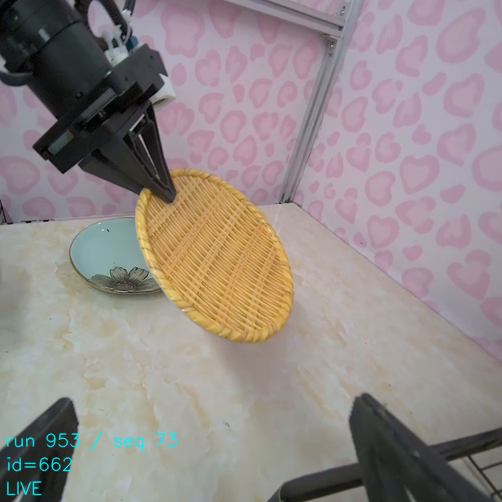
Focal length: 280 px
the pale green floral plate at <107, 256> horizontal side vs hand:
Left
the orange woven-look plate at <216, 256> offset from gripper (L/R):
0.8 centimeters to the right
